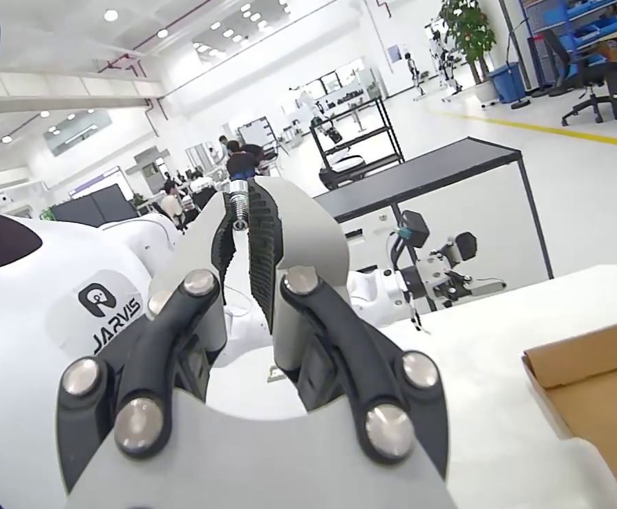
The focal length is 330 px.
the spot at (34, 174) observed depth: 5.3 meters
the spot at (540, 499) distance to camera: 0.5 meters
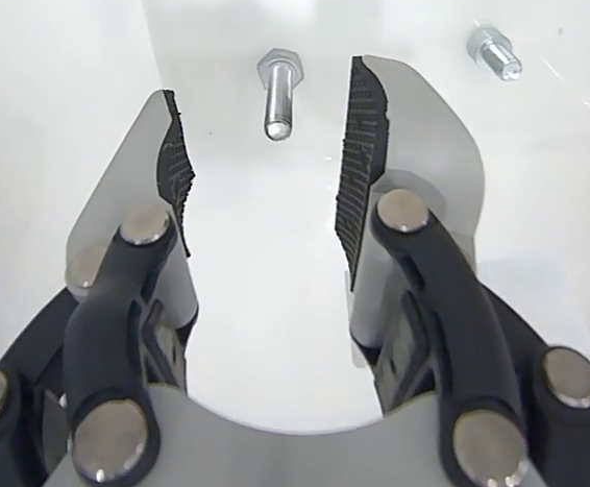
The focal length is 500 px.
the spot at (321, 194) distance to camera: 0.2 meters
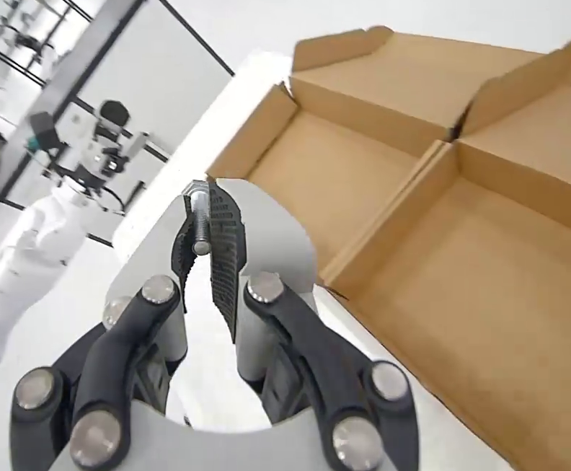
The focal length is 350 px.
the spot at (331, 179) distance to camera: 0.5 meters
